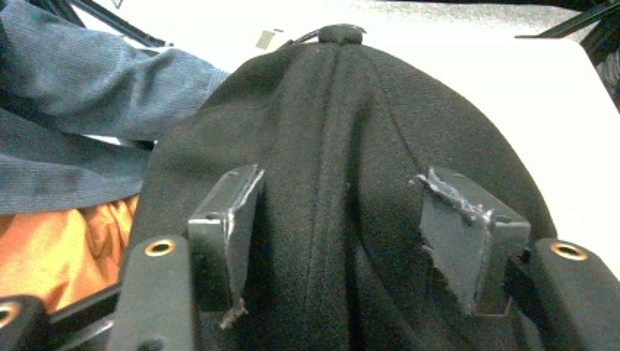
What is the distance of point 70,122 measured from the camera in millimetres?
398

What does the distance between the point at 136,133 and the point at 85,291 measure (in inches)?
7.64

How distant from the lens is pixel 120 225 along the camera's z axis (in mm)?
404

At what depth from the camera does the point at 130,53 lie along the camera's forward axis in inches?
14.73

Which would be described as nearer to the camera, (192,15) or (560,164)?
(560,164)

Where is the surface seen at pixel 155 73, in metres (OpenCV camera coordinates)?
(-0.184, -0.124, 0.380)

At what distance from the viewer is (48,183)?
1.199ft

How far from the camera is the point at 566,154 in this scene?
0.445 m

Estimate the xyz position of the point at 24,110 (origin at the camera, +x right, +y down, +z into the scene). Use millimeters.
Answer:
(-340, -79, 377)

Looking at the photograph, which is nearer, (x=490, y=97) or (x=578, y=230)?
(x=578, y=230)

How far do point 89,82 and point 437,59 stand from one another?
0.504 meters

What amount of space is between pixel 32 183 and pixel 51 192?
2.0 cm

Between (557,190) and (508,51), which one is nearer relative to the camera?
(557,190)

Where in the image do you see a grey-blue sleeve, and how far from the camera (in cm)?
(94, 81), 36.1 cm

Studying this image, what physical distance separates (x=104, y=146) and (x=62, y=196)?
0.110 m

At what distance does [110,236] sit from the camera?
0.387 m

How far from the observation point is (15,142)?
35.4 cm

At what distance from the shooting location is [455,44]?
1.779 ft
